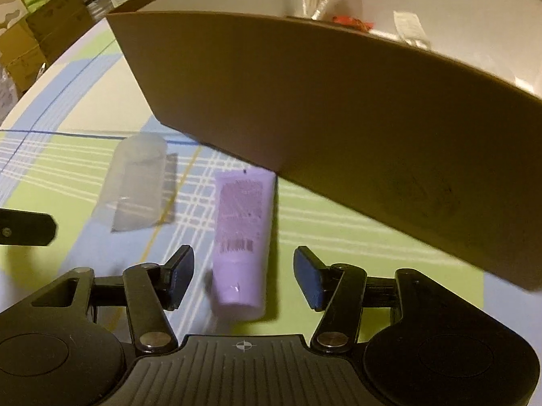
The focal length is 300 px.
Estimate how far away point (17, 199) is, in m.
0.27
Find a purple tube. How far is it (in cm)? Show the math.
Location: (242, 236)
Endpoints: (213, 241), (269, 245)
Span in pixels = sqrt((269 - 213)^2 + (245 - 241)^2) = 56 px
True span ≈ 2.7 cm
Depth = focal length * true span / span in pixels = 300 * 2.7 / 56 = 14.5 cm
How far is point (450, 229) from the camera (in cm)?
13.6
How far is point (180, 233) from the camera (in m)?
0.20
